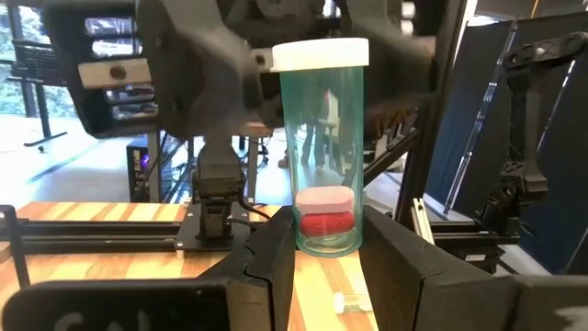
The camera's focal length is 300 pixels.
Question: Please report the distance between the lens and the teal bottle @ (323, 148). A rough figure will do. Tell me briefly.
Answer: The distance from the camera to the teal bottle @ (323, 148) is 3in.

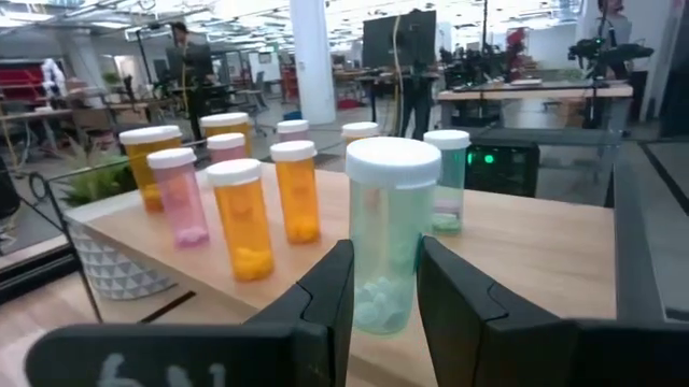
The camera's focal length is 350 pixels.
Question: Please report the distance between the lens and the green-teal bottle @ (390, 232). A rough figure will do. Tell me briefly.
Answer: The distance from the camera to the green-teal bottle @ (390, 232) is 4in.

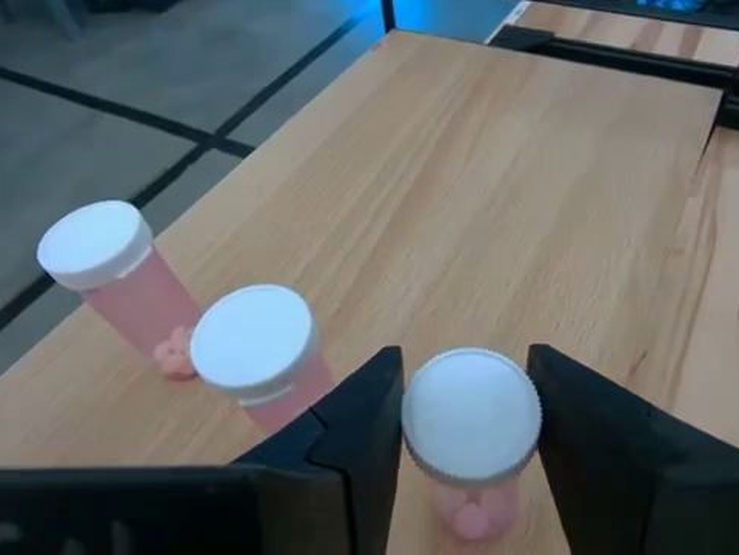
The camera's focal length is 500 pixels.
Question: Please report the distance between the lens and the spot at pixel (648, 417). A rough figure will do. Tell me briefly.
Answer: The distance from the camera to the spot at pixel (648, 417) is 3in.

